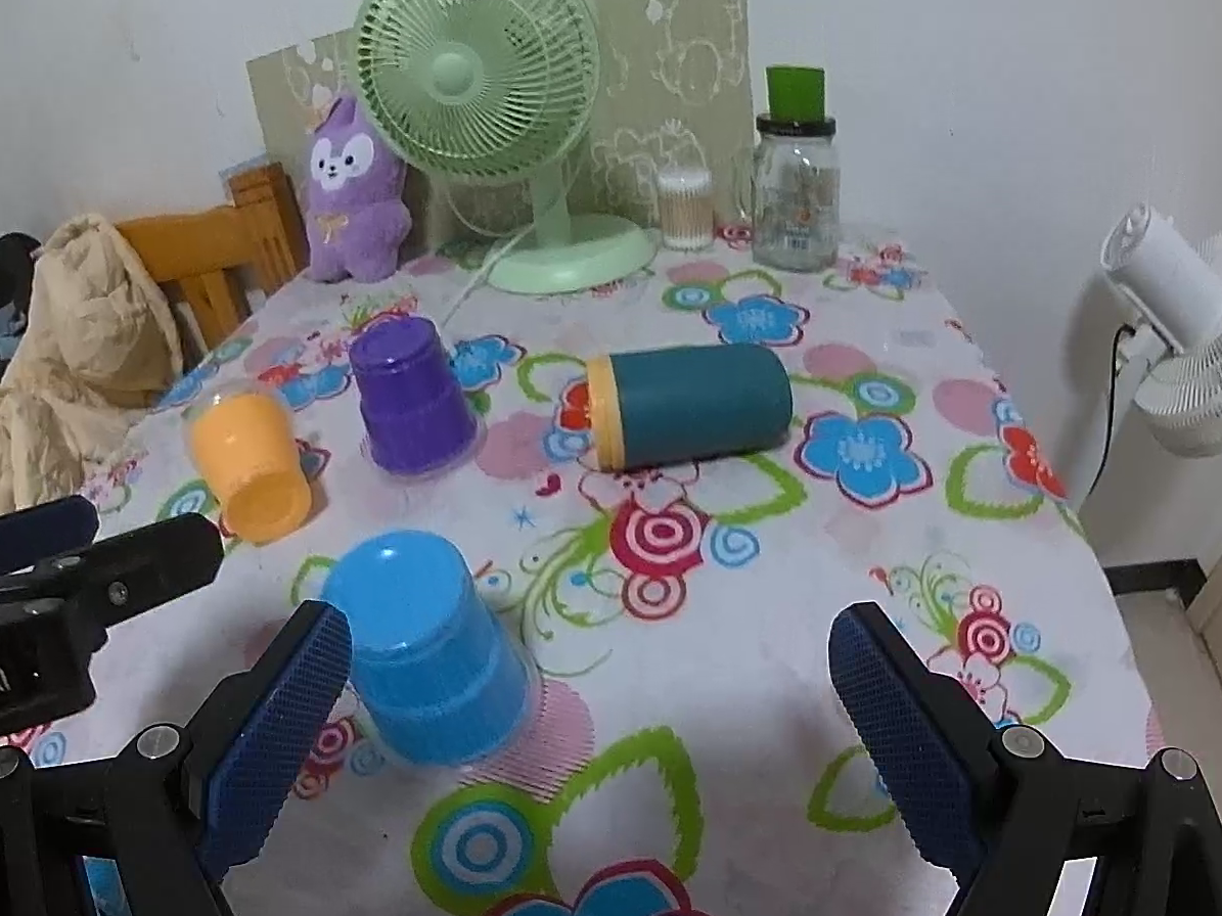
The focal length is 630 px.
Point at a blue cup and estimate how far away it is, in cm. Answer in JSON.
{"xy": [437, 674], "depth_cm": 19.1}
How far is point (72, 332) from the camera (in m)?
0.616
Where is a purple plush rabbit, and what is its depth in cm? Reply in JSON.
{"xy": [357, 180], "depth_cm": 60.6}
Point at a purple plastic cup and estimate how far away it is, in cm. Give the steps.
Position in the image: (414, 406)
Endpoints: (373, 325), (438, 468)
Size in pixels = sqrt((438 - 373)^2 + (468 - 325)^2) = 157 px
Physical size: about 9.3 cm
Depth = focal length * physical size / size in pixels = 630 * 9.3 / 157 = 37.3 cm
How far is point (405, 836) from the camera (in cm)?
19.6
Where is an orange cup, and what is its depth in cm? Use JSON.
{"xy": [243, 448], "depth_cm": 32.0}
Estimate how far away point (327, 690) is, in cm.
9.9
